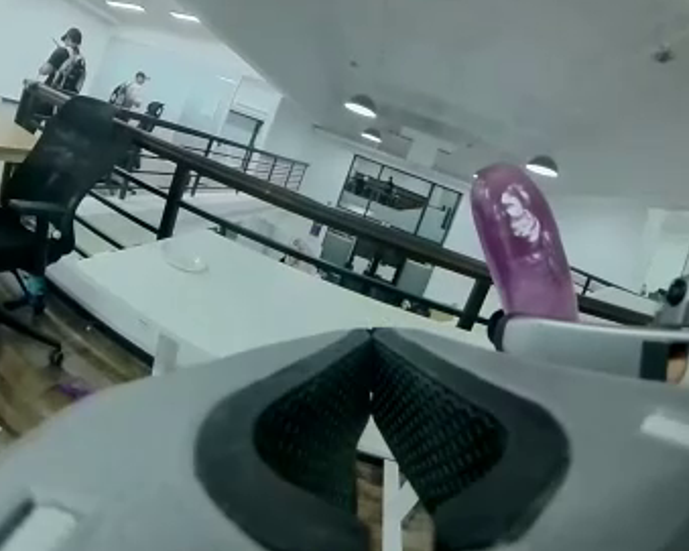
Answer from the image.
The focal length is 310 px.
depth check: the eggplant located at 519,247 vs point 206,348, which is farther
Point 206,348.
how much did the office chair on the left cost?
i can't tell what the chair cost from a photo.
Work out which of point 574,334 and point 198,326 is closer to the camera.
Point 574,334.
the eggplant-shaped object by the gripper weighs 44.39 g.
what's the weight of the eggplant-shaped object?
it weighs 44.39 g.
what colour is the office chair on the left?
it's black
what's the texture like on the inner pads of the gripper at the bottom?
the pads have a textured surface covered in rows of small repeating marks.
